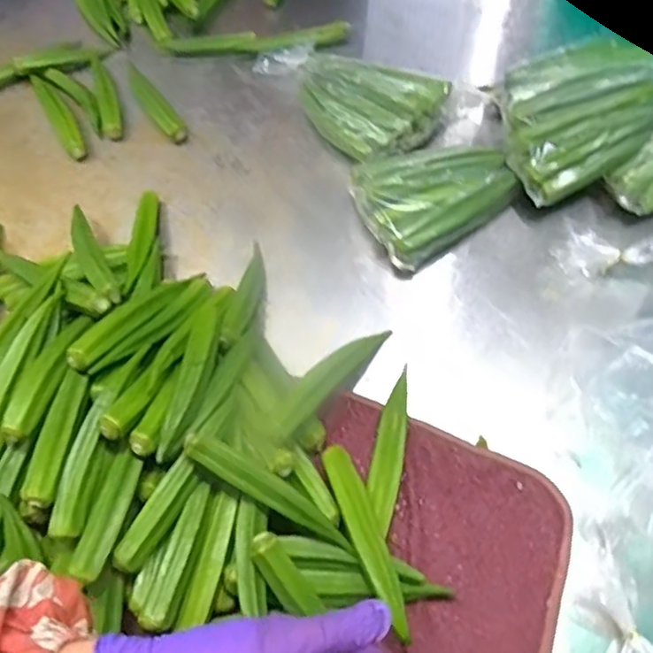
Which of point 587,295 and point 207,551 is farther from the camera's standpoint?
point 587,295

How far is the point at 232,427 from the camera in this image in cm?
45.8

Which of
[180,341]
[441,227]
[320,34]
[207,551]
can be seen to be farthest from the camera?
[320,34]

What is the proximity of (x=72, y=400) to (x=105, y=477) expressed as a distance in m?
0.07

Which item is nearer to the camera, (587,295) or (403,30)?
(587,295)

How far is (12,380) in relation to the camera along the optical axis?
1.500ft

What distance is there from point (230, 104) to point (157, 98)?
87 millimetres

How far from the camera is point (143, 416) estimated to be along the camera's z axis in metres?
0.43

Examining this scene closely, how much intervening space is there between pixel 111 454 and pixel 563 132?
0.47 meters

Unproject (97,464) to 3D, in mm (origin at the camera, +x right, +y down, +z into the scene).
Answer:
(-160, 97, 424)

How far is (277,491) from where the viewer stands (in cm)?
42.3

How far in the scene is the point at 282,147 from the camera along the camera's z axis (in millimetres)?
655

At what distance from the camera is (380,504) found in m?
0.44

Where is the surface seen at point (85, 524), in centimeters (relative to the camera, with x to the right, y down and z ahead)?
(-15.9, 13.1, 40.1)

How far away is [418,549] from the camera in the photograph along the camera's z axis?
0.45 meters

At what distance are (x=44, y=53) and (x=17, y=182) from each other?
188 mm

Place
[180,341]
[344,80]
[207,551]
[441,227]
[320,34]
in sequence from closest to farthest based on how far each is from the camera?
[207,551]
[180,341]
[441,227]
[344,80]
[320,34]

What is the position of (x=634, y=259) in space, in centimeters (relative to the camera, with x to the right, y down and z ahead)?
(26.7, -5.8, 52.6)

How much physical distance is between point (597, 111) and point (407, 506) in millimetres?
383

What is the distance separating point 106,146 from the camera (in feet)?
2.19

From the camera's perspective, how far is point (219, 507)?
1.412ft

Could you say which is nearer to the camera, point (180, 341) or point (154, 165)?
point (180, 341)

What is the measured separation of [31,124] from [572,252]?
596mm
